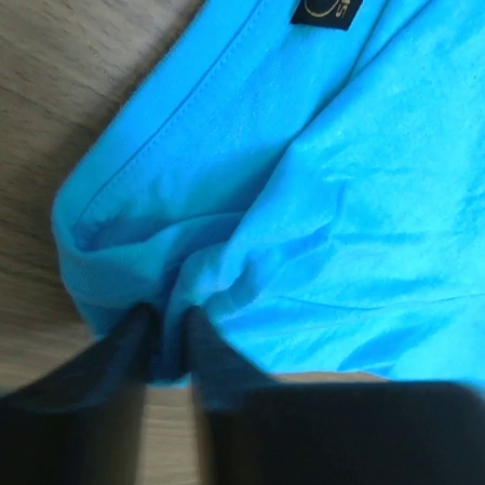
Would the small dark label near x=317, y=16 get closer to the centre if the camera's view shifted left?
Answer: no
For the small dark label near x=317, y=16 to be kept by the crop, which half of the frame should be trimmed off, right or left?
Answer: left
